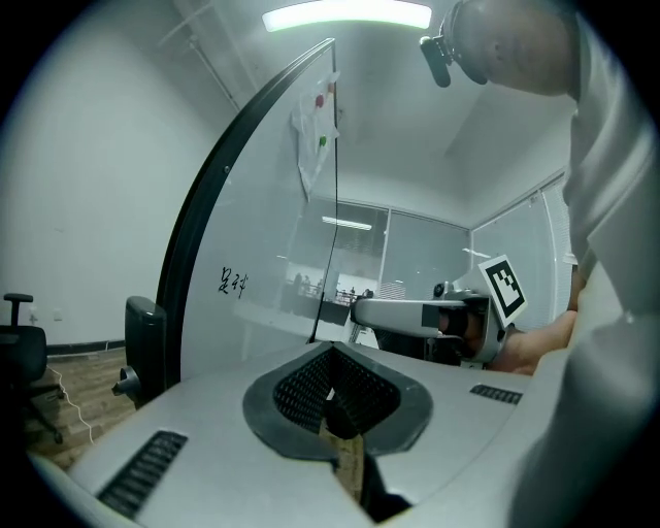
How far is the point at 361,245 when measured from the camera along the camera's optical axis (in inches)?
75.91

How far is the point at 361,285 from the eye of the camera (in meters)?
1.862

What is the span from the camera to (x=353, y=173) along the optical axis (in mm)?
2061

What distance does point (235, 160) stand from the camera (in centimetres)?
11.1

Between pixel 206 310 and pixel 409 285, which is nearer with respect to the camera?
pixel 206 310

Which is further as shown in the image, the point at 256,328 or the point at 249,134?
the point at 256,328

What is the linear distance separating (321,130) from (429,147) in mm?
2783

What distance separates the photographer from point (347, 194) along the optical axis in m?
2.021

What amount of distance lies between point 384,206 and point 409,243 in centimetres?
60.0

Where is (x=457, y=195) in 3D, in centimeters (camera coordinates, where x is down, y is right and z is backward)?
(-106.3, 195.1, -186.0)

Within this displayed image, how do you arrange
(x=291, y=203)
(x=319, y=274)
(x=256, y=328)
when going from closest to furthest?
(x=256, y=328)
(x=291, y=203)
(x=319, y=274)

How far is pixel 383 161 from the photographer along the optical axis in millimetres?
2043

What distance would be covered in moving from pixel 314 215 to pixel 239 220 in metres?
0.324

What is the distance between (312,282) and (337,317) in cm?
124.7

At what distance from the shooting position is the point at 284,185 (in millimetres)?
218

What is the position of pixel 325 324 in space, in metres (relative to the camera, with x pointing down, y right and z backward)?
(0.717, -0.048, -1.802)

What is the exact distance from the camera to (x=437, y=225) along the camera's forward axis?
1859mm
